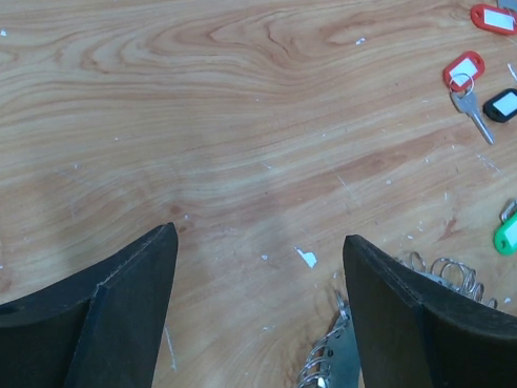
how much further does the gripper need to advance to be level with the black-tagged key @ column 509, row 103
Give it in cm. 18.7 centimeters
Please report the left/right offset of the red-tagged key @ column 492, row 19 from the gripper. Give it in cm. Right: 19.1 centimeters
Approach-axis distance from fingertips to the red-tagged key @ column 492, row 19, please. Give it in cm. 25.2 centimeters
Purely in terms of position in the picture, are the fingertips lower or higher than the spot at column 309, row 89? Lower
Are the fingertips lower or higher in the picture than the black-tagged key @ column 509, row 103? Lower
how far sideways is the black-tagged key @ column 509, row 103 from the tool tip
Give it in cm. Right: 19.9 centimeters
